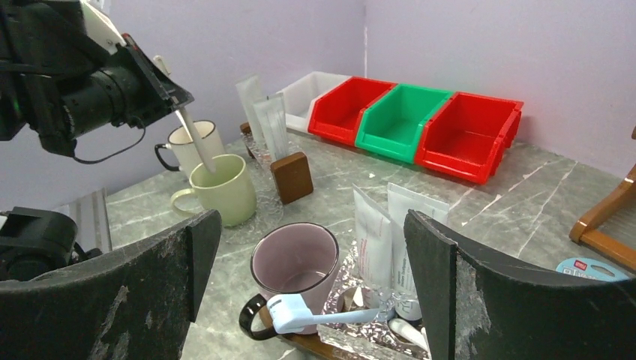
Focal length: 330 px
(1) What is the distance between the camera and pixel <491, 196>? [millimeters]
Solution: 502
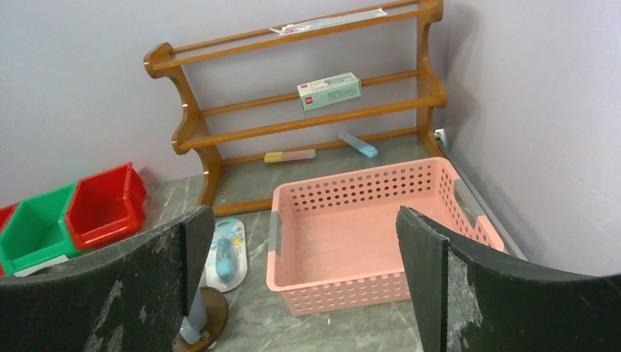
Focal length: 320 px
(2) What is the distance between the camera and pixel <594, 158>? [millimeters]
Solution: 337
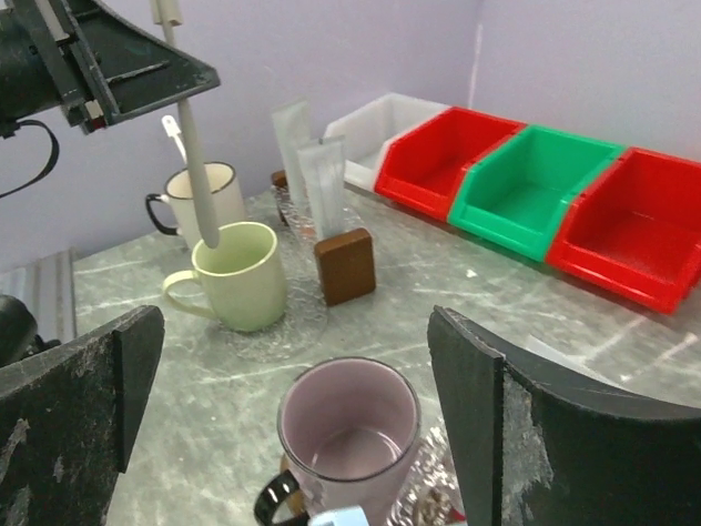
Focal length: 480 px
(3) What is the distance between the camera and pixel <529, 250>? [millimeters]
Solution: 525
